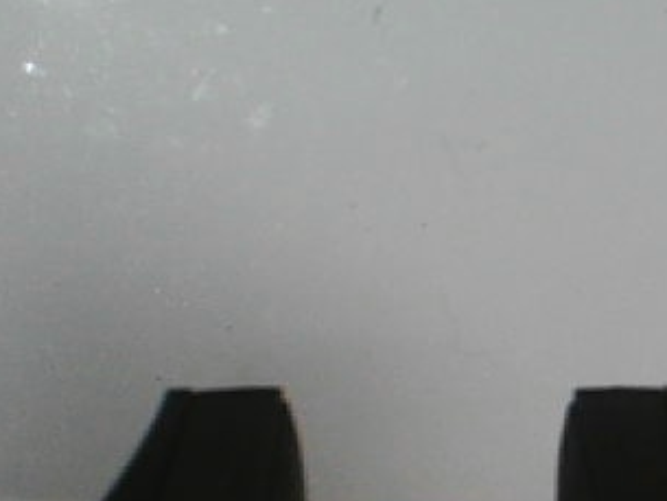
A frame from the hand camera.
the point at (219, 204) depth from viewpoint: 36.4 centimeters
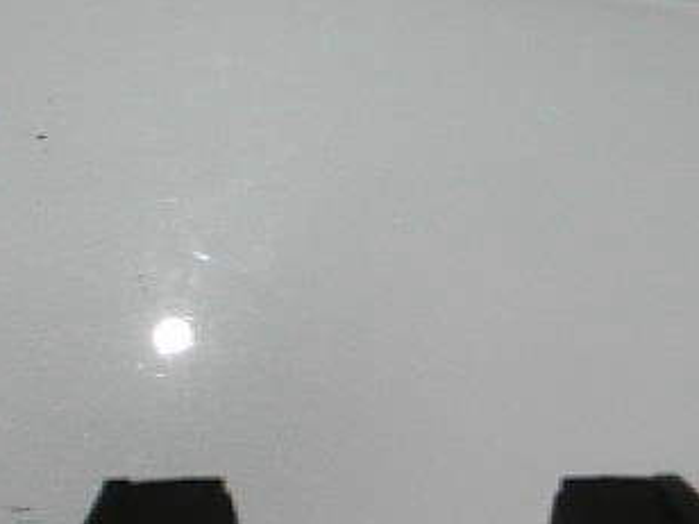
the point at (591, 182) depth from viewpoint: 63.9 centimeters
